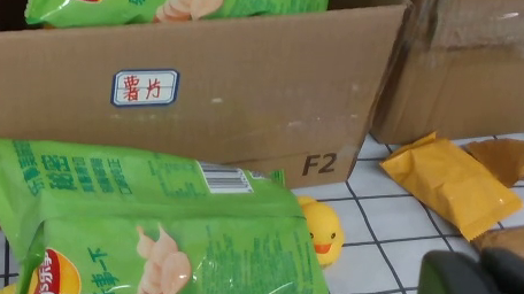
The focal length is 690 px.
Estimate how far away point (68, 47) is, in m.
0.366
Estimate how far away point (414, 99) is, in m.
0.522
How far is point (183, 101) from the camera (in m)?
0.412
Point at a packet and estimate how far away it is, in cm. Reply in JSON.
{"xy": [143, 248], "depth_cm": 34.5}
